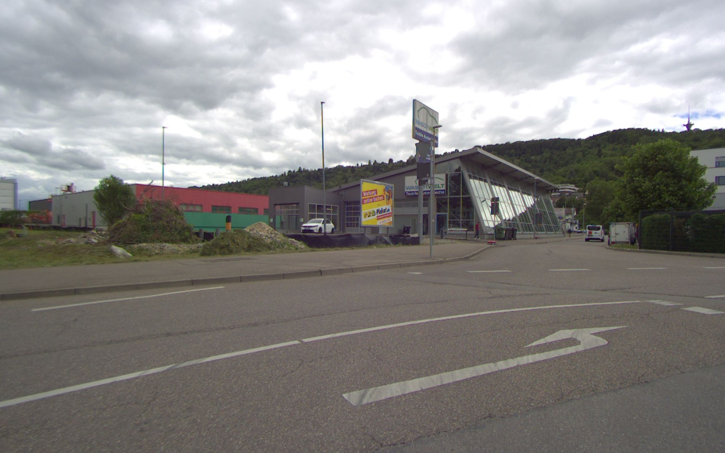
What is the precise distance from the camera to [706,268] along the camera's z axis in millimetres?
12674

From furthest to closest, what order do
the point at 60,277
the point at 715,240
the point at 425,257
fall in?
the point at 715,240 → the point at 425,257 → the point at 60,277

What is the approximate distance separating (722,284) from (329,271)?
948 cm

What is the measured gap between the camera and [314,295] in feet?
24.8

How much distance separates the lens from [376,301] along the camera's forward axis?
7.22m

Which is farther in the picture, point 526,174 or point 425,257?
point 526,174

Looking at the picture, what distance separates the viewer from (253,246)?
605 inches

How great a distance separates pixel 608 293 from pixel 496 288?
2.37 m

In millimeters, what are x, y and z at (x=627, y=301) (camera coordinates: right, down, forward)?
(5028, 1381, 7630)

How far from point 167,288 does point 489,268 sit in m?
8.74

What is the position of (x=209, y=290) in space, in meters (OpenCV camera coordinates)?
(-3.04, 1.21, 7.87)

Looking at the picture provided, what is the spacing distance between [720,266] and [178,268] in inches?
659

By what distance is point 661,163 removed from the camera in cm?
3338

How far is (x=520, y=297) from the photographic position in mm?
7978

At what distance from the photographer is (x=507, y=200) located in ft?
181

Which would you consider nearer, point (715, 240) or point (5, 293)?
point (5, 293)

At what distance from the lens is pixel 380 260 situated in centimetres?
1230

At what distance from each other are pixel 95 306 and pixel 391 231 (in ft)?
139

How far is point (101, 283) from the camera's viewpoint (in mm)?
7812

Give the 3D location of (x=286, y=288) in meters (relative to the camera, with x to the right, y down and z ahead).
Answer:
(-1.56, 1.23, 8.25)

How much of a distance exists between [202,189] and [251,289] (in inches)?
2108

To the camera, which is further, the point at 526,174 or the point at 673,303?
the point at 526,174

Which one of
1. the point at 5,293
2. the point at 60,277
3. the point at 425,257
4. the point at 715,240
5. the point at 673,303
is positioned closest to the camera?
the point at 5,293
